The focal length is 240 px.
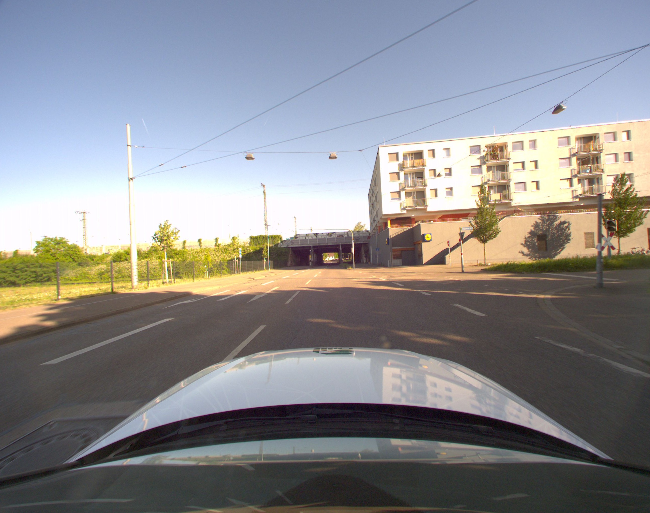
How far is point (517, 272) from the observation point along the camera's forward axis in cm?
1607

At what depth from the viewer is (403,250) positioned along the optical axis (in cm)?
3631

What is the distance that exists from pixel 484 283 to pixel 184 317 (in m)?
12.9

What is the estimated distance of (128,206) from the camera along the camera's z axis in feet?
48.9

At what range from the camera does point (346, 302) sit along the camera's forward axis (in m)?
8.47

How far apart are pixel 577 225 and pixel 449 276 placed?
27109mm

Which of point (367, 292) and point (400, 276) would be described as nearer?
point (367, 292)

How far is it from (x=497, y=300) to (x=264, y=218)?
66.6m

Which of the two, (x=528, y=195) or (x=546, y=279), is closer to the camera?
(x=546, y=279)

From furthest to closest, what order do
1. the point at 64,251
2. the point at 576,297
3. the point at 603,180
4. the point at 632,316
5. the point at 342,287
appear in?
the point at 64,251 → the point at 603,180 → the point at 342,287 → the point at 576,297 → the point at 632,316

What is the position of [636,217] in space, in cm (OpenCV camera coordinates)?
(3234, -396, 2558)

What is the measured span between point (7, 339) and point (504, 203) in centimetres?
4394

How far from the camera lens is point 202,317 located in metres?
7.18

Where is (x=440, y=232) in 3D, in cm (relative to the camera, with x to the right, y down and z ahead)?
(1465, -293, 3205)

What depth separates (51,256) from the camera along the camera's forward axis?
64011 mm

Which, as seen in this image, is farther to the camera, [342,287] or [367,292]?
[342,287]

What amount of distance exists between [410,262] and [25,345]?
36.0 meters

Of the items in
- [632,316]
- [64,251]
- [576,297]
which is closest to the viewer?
[632,316]

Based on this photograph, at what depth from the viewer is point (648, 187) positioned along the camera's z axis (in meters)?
31.5

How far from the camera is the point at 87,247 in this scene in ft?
234

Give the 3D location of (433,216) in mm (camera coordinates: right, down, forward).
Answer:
(16391, -6042, 38348)

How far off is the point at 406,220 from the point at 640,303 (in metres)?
31.2

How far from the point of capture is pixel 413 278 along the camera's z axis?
1572 cm
